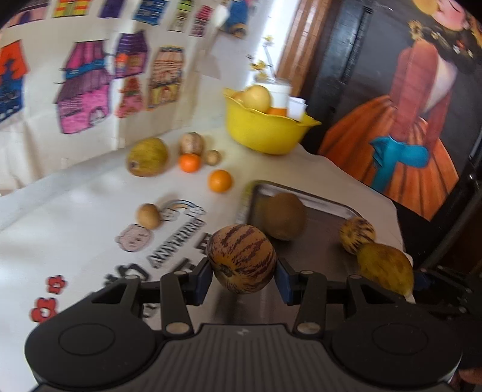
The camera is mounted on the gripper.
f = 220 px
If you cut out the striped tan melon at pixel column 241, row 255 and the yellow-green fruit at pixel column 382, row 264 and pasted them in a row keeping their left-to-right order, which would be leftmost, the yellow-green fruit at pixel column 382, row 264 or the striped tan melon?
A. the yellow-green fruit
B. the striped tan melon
B. the striped tan melon
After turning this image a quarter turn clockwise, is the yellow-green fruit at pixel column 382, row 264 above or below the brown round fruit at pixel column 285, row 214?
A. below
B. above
A. below
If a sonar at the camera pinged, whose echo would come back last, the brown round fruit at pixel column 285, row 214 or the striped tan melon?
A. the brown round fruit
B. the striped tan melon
A. the brown round fruit
